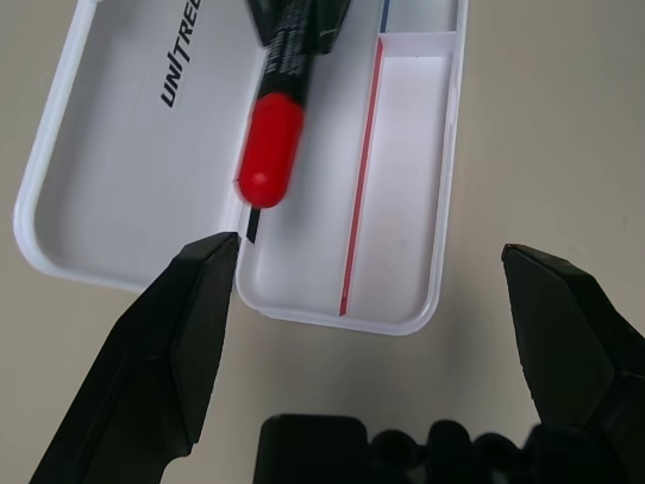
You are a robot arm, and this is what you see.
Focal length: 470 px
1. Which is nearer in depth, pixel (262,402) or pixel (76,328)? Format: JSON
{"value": "pixel (262,402)"}
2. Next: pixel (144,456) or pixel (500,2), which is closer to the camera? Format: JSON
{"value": "pixel (144,456)"}
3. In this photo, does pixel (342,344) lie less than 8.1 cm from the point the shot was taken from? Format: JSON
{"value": false}
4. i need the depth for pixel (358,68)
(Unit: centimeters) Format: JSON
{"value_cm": 23.1}
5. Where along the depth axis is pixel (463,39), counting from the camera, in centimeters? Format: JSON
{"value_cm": 21.9}
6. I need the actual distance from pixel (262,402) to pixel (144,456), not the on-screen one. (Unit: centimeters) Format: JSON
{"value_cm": 12.7}
